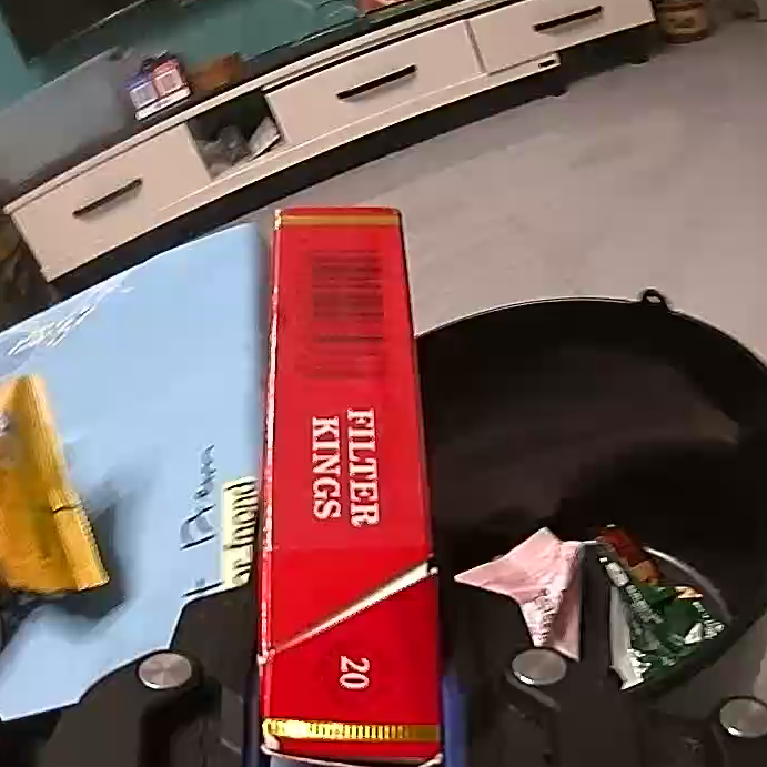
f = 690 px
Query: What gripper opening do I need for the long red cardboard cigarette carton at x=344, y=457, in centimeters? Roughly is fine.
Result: 2 centimeters
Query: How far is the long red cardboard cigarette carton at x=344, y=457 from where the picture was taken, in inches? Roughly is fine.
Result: 4 inches
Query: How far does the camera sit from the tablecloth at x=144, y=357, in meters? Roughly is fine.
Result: 0.47 meters
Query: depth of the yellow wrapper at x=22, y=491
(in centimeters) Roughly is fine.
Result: 27 centimeters
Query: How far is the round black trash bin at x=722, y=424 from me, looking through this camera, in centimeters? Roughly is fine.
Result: 28 centimeters
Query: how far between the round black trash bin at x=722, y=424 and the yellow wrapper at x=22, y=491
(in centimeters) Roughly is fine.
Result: 31 centimeters
